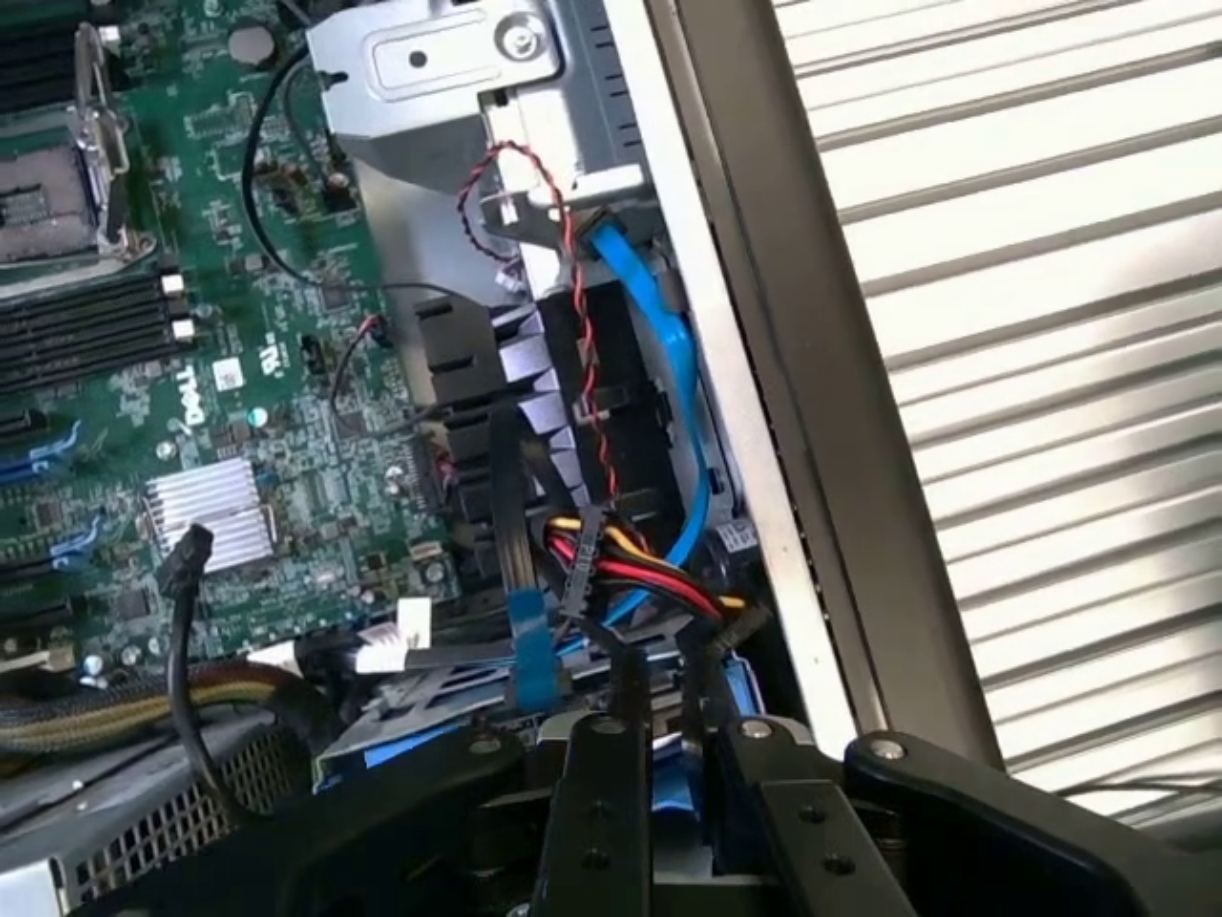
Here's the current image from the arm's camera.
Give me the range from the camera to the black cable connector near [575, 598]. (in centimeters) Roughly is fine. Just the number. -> 16
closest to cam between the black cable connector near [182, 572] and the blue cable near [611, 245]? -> blue cable
